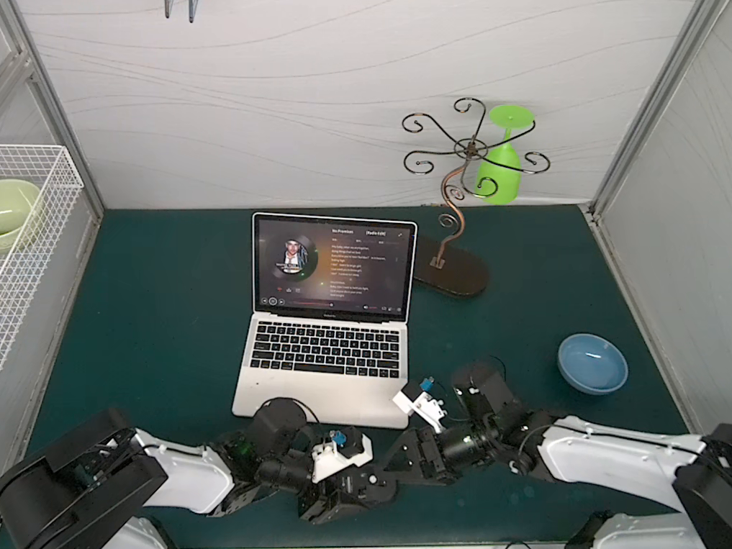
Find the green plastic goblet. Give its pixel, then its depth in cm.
(500, 168), 86.2 cm
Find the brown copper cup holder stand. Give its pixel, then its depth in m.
(443, 264), 1.116 m
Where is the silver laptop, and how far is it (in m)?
(332, 315), 1.034 m
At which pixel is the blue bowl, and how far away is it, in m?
(592, 363), 0.975 m
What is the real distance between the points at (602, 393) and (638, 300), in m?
0.319
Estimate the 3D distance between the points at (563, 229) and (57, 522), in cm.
113.2
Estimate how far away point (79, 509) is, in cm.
44.4
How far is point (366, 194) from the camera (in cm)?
124.2
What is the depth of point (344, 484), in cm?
79.6
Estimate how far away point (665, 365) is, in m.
1.041
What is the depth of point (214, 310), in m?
1.047
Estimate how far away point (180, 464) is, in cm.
54.2
